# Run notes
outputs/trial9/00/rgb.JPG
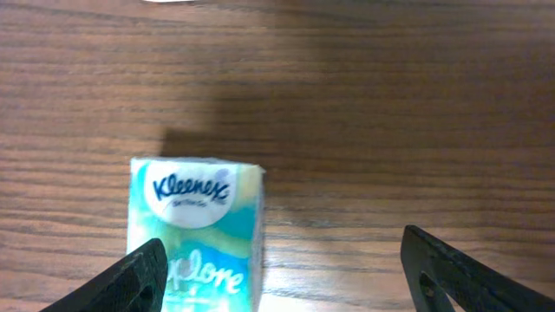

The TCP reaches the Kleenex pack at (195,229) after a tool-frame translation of 2.8 centimeters to the left, 0.5 centimeters up and 0.9 centimeters forward.
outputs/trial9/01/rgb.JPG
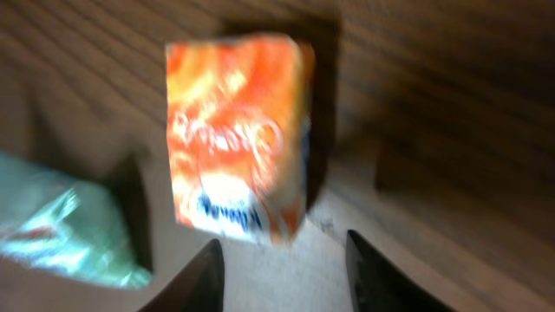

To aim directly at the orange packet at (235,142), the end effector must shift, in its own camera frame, up.
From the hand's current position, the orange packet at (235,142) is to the left.
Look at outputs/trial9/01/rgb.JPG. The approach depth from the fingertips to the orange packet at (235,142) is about 2.2 centimeters.
